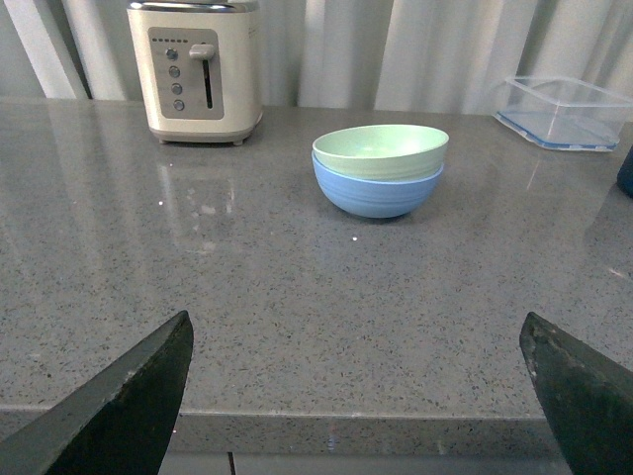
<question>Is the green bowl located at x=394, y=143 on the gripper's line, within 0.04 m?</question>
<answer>No.</answer>
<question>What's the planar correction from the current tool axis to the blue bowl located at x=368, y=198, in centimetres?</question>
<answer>Right: 4.0 cm, down: 7.7 cm.</answer>
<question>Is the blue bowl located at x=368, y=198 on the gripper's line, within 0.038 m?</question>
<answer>No.</answer>
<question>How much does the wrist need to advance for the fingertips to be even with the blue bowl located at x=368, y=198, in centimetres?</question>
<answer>26.0 cm.</answer>
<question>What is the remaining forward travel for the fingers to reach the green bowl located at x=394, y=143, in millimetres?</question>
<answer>367 mm.</answer>
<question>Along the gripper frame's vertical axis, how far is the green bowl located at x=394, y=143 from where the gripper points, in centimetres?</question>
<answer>Down: 5.7 cm.</answer>
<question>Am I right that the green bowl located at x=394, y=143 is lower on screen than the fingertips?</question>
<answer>No.</answer>
